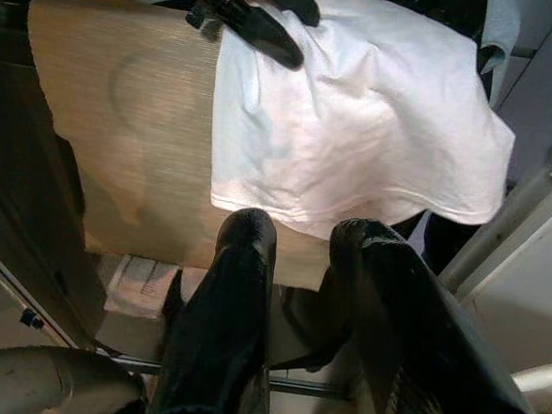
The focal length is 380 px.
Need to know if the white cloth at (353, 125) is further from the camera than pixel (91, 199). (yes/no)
no
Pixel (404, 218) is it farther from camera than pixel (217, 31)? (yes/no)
yes
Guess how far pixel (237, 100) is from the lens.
31.2 centimetres
